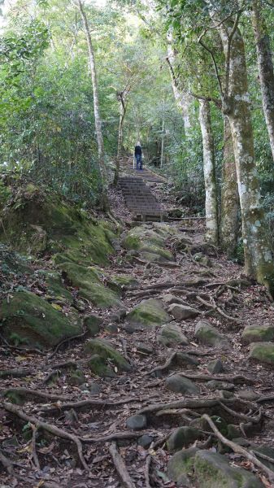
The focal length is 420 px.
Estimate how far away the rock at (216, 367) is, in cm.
577.7
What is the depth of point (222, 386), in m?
5.180
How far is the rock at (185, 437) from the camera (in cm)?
396.3
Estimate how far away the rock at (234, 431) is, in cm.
416.0
